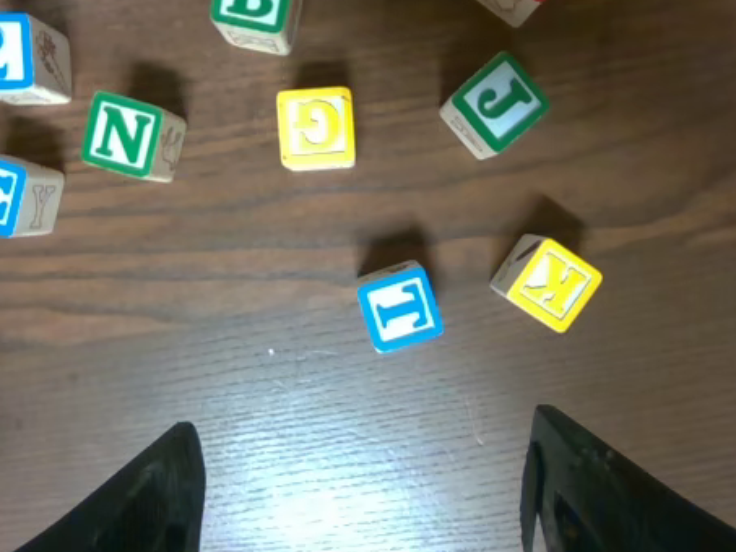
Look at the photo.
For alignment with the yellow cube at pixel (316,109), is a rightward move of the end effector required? no
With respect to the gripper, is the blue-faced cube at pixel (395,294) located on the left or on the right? Hmm, right.
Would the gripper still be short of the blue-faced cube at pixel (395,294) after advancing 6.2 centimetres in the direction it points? yes
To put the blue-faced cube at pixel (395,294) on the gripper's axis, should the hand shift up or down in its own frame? It's down in the gripper's frame.
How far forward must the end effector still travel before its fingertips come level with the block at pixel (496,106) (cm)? The block at pixel (496,106) is 14.7 centimetres ahead.
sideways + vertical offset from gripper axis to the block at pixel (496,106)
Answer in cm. Aligning the claw with the block at pixel (496,106) in the end effector's frame takes 5.7 centimetres right and 4.3 centimetres up.
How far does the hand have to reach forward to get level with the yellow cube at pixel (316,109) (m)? 0.147 metres or so.
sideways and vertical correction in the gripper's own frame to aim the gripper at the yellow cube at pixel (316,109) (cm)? The gripper should go 1.6 centimetres left and 4.1 centimetres up.
